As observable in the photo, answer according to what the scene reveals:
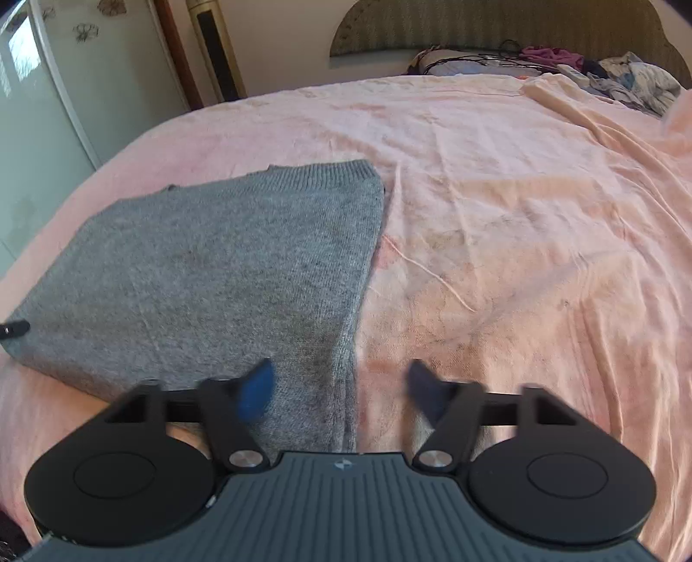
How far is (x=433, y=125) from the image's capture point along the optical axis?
0.351 meters

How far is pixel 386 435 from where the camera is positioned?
134 millimetres

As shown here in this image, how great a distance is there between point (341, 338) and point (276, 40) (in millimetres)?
1478

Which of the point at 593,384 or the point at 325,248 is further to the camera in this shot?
the point at 325,248

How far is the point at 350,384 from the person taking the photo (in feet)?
0.494

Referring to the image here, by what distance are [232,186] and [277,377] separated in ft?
0.767

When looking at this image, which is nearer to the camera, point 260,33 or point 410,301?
point 410,301

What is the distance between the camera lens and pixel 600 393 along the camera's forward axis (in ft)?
0.390

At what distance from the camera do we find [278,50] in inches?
44.13

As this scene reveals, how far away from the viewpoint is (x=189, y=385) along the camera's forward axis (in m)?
0.166

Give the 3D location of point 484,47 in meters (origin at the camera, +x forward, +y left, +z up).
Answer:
(0.966, -0.602, 1.018)

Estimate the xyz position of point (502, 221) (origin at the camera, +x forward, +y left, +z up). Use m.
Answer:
(0.213, -0.119, 0.050)

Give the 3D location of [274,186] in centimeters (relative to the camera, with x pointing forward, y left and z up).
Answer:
(29.5, 6.4, 9.9)

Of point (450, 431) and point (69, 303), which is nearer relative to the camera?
point (450, 431)

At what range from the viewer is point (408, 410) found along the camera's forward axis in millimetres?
140

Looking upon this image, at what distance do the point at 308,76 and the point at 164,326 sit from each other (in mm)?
1417

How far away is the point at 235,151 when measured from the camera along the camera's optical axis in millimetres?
415

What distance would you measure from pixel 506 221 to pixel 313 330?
0.160 meters

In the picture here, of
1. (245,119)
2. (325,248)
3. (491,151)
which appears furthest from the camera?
(245,119)

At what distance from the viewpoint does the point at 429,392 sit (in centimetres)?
10.3

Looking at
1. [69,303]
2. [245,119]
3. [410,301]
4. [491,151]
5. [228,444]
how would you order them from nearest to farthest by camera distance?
1. [228,444]
2. [410,301]
3. [69,303]
4. [491,151]
5. [245,119]

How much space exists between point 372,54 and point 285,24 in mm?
406

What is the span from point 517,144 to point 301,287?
0.954ft
